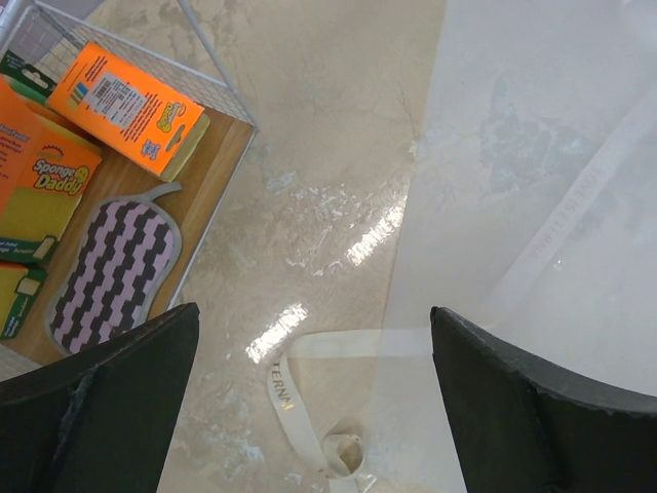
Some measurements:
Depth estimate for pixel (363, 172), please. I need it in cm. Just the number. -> 38.7
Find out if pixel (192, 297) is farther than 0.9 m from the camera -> No
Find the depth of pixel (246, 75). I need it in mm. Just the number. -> 406
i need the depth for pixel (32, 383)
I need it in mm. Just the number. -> 78
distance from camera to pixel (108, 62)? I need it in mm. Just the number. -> 348
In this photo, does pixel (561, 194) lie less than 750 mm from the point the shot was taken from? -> Yes
